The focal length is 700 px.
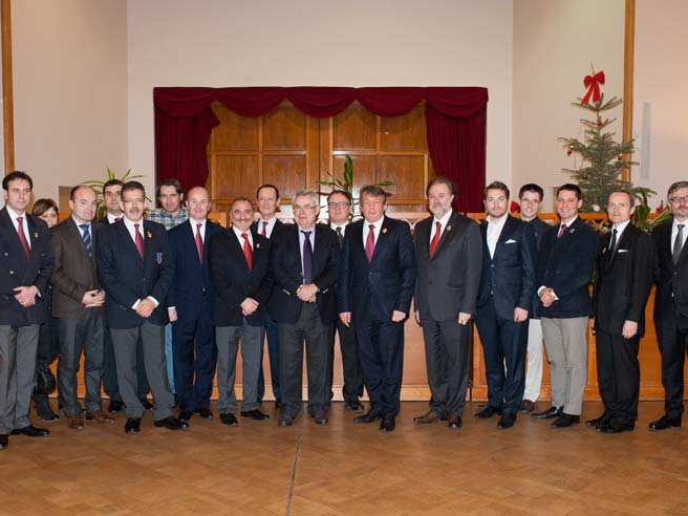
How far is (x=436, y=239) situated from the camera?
15.0 ft

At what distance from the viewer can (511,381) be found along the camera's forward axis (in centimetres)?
462

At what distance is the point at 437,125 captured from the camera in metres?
10.7

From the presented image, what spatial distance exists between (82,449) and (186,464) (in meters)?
0.72

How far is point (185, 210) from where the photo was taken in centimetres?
539

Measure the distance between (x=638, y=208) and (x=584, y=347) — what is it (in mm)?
1819

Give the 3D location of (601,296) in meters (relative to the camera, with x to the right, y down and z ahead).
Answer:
(1.64, 0.24, 4.47)

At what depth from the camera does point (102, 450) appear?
4.06 metres

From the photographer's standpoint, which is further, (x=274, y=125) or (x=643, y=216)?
(x=274, y=125)

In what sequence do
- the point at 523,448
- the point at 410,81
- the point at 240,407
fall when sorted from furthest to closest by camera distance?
1. the point at 410,81
2. the point at 240,407
3. the point at 523,448

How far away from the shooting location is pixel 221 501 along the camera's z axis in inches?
128

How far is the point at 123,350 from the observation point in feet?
14.6

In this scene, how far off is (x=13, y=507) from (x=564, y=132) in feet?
25.5

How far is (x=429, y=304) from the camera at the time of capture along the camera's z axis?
4.52m

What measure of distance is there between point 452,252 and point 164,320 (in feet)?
6.20

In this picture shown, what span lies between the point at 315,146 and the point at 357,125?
28.7 inches

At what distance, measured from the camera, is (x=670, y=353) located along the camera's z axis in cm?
445

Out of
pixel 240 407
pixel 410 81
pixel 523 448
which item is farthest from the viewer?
pixel 410 81

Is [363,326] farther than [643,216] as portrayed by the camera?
No

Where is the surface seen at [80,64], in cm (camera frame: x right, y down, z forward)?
(-337, -247, 897)

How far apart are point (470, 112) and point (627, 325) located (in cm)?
678

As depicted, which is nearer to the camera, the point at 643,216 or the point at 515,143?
the point at 643,216

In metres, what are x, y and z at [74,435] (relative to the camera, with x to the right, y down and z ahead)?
(-1.67, 1.11, 4.37)
